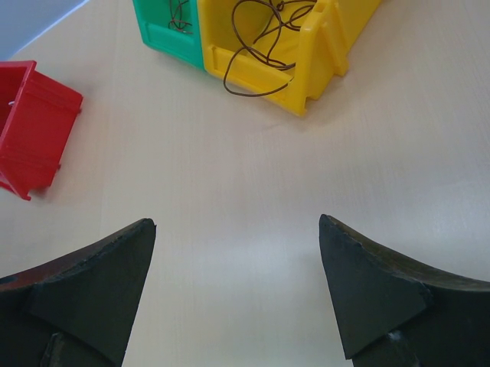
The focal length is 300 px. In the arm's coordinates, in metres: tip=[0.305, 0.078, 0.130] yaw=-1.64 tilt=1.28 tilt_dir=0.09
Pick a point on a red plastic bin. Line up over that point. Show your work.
Red plastic bin: at (40, 108)
Spot straight below the gripper: (307, 252)
Error right in the image ~ -0.334 m
Error up in the image ~ 0.209 m
Image right, in the arm's axes = (cos(yaw), sin(yaw)) = (cos(-1.64), sin(-1.64)) = (-0.069, -0.998)
Image up, in the arm's axes = (-sin(yaw), cos(yaw)) = (0.998, -0.069)
Move = error right * image right + error up * image up = -0.334 * (-0.069, -0.998) + 0.209 * (0.998, -0.069) = (0.232, 0.319) m
Target = tip + move = (0.305, 0.078) + (0.232, 0.319) = (0.537, 0.397) m
Distance to move = sqrt(0.232**2 + 0.319**2) = 0.394 m
Lined up before the move (within 0.02 m)? 0.394 >= 0.02, so no
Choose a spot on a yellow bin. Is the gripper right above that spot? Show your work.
Yellow bin: at (318, 49)
Spot straight below the gripper: (307, 252)
Error right in the image ~ 0.040 m
Error up in the image ~ 0.136 m
Image right, in the arm's axes = (cos(yaw), sin(yaw)) = (cos(-1.64), sin(-1.64)) = (-0.069, -0.998)
Image up, in the arm's axes = (-sin(yaw), cos(yaw)) = (0.998, -0.069)
Move = error right * image right + error up * image up = 0.040 * (-0.069, -0.998) + 0.136 * (0.998, -0.069) = (0.133, -0.049) m
Target = tip + move = (0.305, 0.078) + (0.133, -0.049) = (0.438, 0.029) m
Distance to move = sqrt(0.133**2 + (-0.049)**2) = 0.142 m
Lined up (within 0.02 m)? 0.142 >= 0.02, so no
